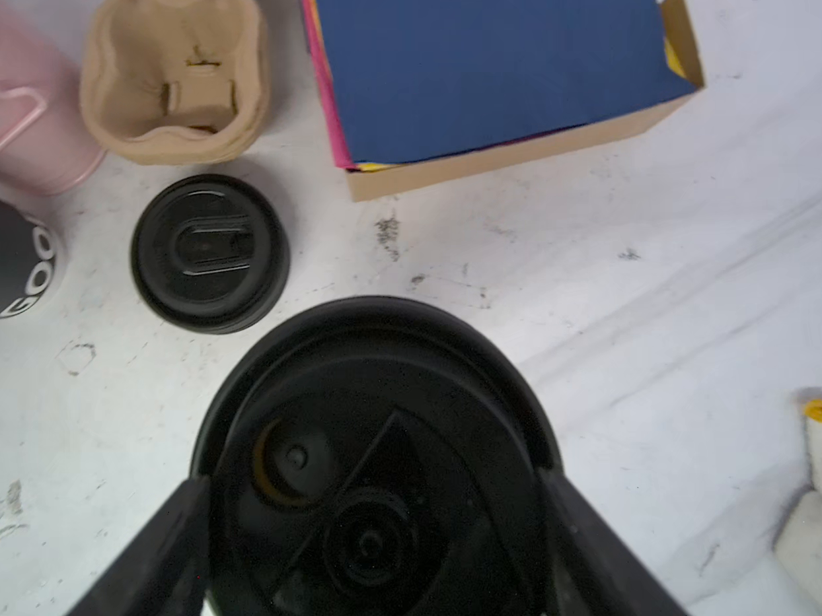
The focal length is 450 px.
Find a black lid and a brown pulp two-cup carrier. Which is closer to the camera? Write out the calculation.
Black lid: at (211, 244), depth: about 25.9 cm
Brown pulp two-cup carrier: at (176, 68), depth: about 30.0 cm
Depths: 25.9 < 30.0
Closer to the camera: black lid
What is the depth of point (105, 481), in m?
0.276
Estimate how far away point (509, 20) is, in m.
0.262
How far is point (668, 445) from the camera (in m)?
0.270
